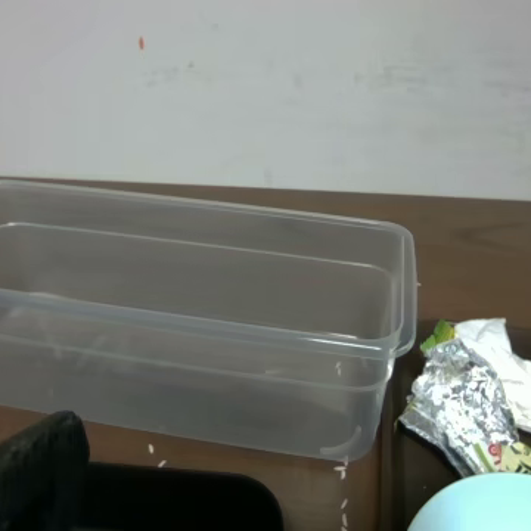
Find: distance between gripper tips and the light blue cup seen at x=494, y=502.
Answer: About 0.167 meters.
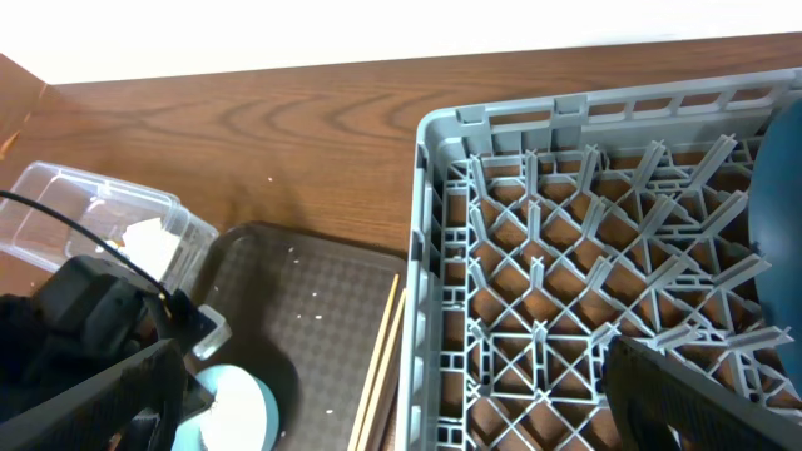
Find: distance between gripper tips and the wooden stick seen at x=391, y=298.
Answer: About 0.366 meters.
